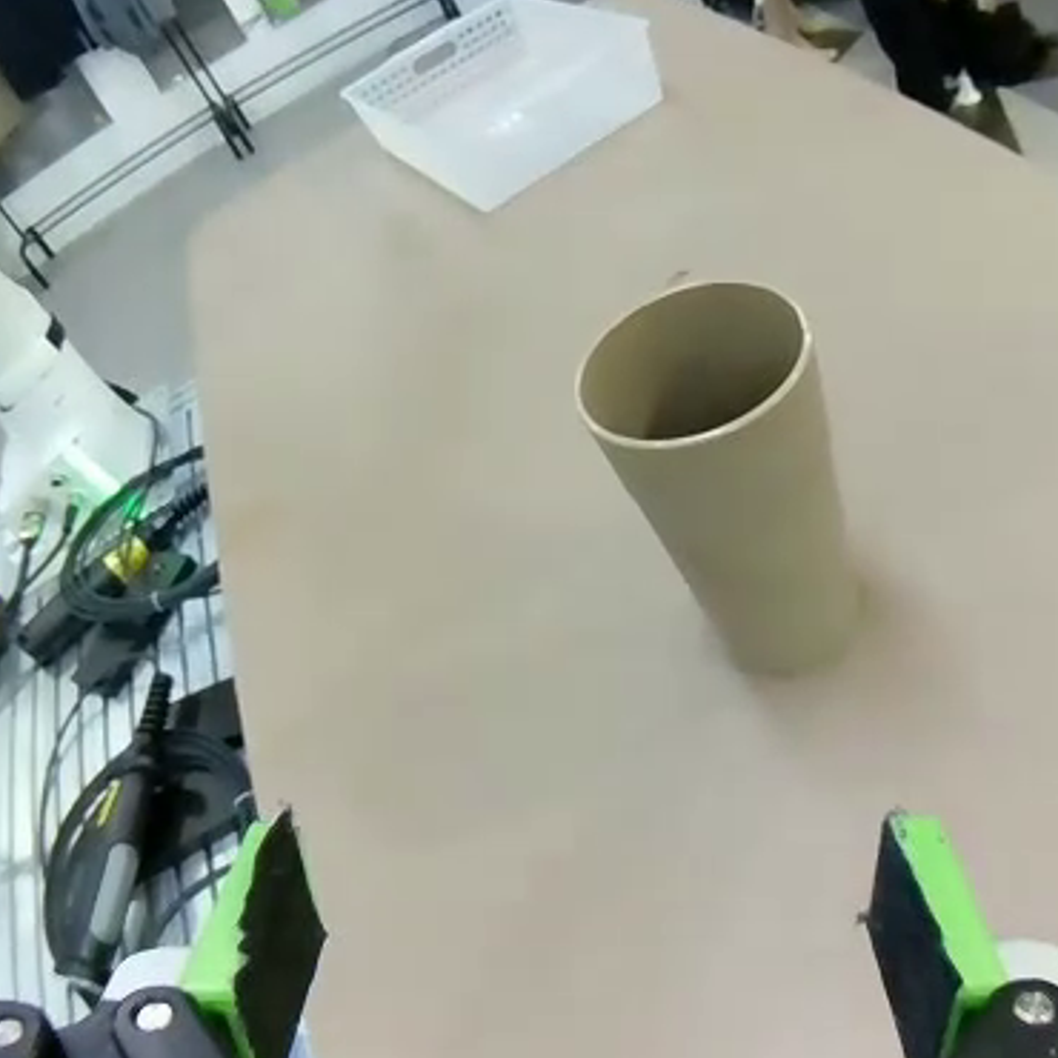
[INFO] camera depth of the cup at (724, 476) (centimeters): 34
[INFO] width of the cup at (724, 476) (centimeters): 7
